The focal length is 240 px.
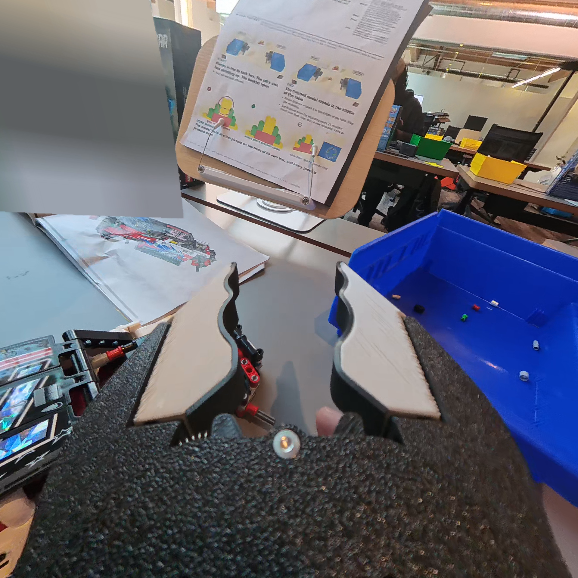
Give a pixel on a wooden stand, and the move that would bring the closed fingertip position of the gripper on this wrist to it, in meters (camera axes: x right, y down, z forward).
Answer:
(368, 141), offset (0.125, -0.216, 0.226)

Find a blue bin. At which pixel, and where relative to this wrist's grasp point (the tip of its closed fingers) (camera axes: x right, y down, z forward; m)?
[488, 312], offset (0.293, 0.049, 0.204)

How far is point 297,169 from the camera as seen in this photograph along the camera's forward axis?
1.305 ft

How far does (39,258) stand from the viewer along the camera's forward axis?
28.3 centimetres

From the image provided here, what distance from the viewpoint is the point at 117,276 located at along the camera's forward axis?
27.9 centimetres

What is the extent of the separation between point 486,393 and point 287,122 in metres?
0.45

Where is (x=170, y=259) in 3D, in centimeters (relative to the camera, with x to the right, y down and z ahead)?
(-15.3, -3.7, 31.2)

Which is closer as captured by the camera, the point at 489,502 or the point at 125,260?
the point at 489,502

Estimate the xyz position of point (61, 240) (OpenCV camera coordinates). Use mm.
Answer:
(-267, -56, 285)

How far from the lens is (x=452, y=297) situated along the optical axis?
37.3cm

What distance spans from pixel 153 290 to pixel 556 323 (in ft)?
1.66

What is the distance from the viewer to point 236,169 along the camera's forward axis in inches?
16.41

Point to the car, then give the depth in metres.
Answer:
(40, 391), 0.112 metres

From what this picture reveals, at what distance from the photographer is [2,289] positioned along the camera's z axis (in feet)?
0.79

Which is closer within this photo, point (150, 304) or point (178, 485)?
point (178, 485)

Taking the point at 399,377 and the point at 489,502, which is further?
the point at 399,377

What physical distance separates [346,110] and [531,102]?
22.070 ft

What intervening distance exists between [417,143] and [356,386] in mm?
2021

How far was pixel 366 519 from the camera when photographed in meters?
0.04

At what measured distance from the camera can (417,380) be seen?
70mm
